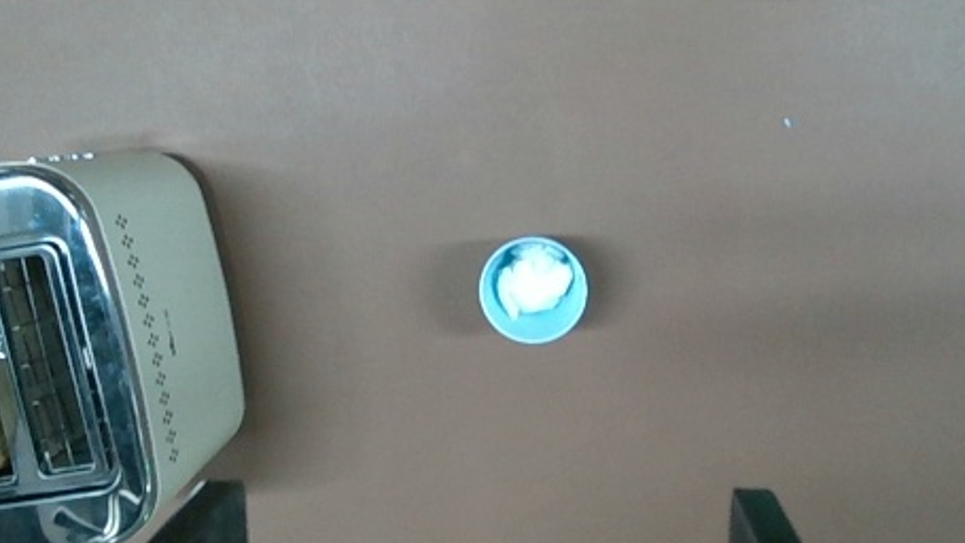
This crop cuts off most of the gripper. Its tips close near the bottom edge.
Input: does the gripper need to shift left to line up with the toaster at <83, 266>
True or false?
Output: true
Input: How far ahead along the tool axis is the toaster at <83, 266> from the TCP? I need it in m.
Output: about 0.333 m
